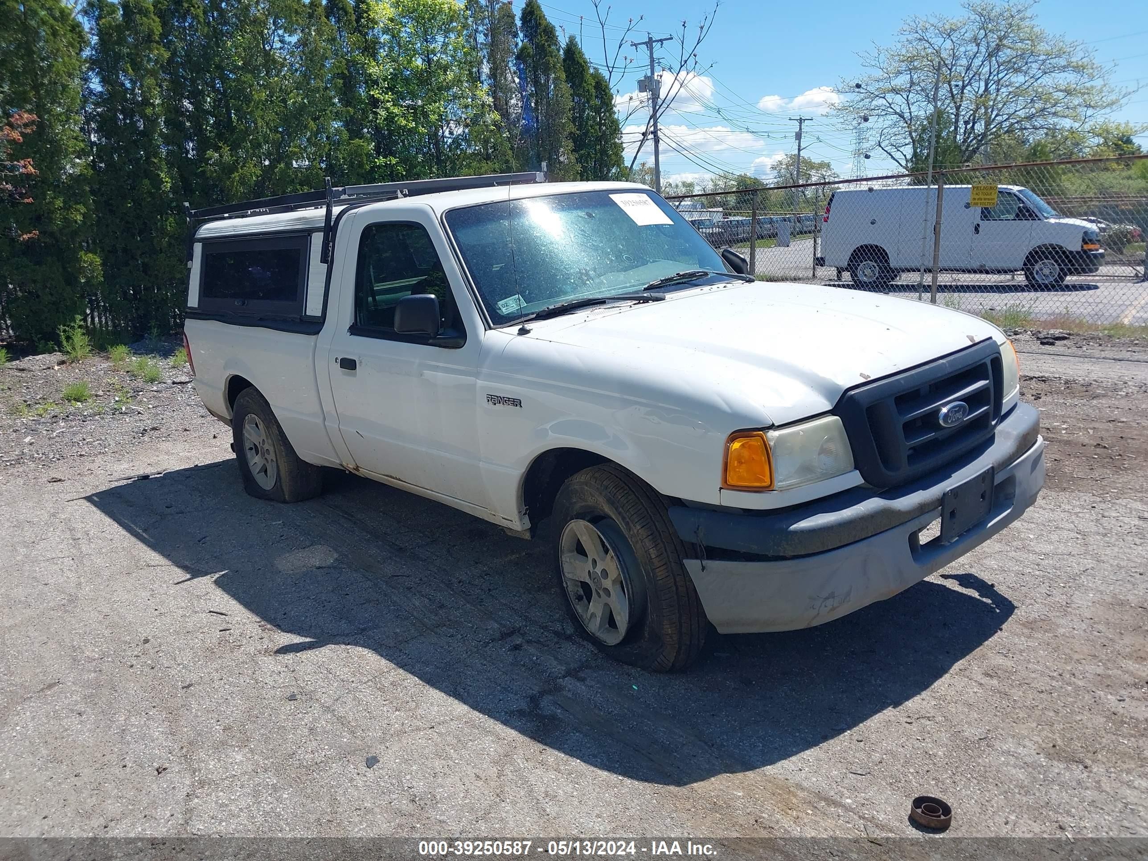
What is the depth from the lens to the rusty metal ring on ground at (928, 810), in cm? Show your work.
Edges: (909, 815), (951, 815)
Real span across the line of sight ≈ 13.5 cm
Apparent span = 951 - 909 = 42 px
Focal length ≈ 910 px
Depth = focal length × real span / apparent span = 910 × 13.5 / 42 = 292.5 cm
